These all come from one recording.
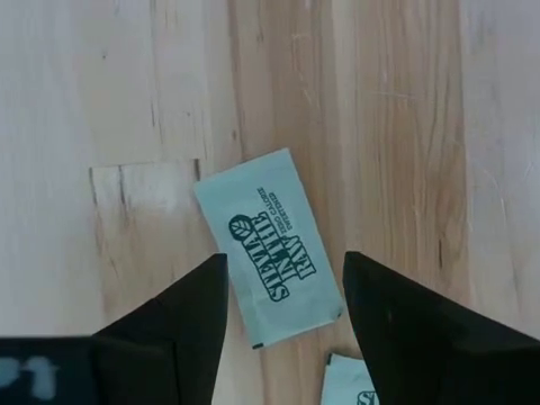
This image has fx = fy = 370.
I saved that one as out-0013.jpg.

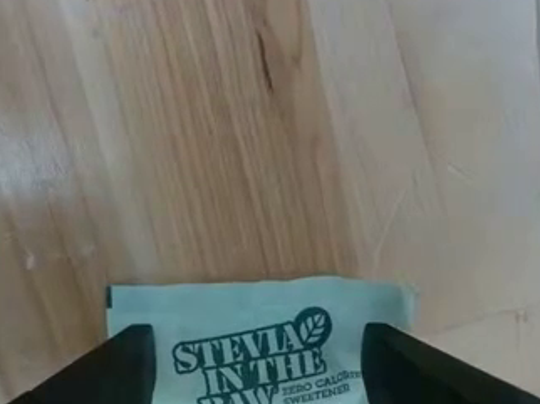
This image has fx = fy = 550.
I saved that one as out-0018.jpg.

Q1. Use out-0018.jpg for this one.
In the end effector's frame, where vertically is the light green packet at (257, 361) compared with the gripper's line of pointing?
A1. 0.002 m down.

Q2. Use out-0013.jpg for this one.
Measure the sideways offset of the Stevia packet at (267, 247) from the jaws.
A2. 0.006 m left.

